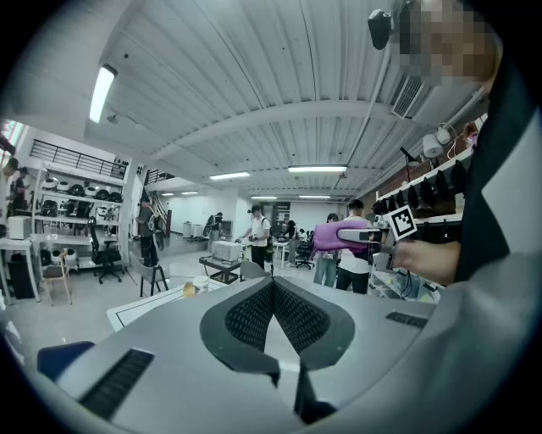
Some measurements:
depth of point (301, 135) = 2.19 metres
depth reading for point (222, 107) = 1.53 metres
additional distance point (350, 189) beyond point (295, 112) = 3.73 metres
range delta point (332, 162) minus point (356, 240) = 2.82 metres
depth to point (348, 171) = 3.39 metres
